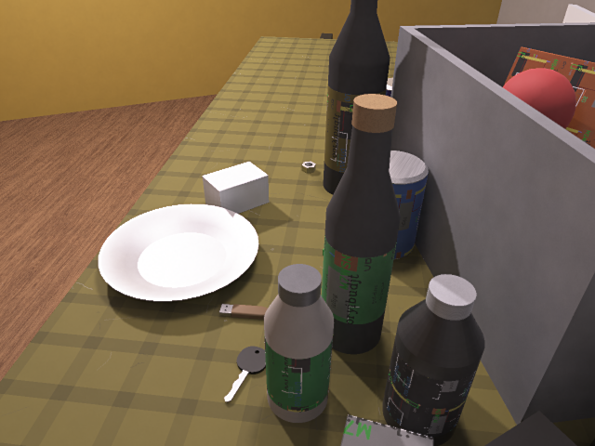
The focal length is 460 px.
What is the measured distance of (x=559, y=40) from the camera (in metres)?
0.596

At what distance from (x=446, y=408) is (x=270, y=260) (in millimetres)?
268

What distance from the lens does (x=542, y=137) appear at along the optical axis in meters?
0.318

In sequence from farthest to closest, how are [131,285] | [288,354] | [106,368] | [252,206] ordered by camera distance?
[252,206] → [131,285] → [106,368] → [288,354]

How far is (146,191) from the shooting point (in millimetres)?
665

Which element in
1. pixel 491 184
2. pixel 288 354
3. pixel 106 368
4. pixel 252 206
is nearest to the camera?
pixel 288 354

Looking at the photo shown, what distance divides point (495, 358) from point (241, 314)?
9.30 inches

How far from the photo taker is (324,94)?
101.1cm

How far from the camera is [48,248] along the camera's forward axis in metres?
1.769

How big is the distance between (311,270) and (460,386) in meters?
0.129

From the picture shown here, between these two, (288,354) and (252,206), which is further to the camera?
(252,206)

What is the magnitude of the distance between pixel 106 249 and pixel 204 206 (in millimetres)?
131

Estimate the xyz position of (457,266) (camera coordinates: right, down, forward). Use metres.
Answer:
(0.159, 0.043, 0.459)

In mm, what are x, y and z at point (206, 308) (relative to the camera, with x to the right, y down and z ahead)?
(-93, 88, 476)

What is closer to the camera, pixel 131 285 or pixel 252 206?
pixel 131 285

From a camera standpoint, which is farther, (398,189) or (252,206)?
(252,206)

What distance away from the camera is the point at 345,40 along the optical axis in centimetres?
55.2

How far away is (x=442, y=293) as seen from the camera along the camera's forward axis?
0.300 meters

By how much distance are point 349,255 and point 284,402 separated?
0.126m

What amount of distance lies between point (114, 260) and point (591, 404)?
1.547 feet

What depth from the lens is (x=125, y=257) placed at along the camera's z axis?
1.725 feet

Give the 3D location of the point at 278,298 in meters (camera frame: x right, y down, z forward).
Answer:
(-0.013, 0.054, 0.327)

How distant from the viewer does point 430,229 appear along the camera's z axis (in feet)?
1.701
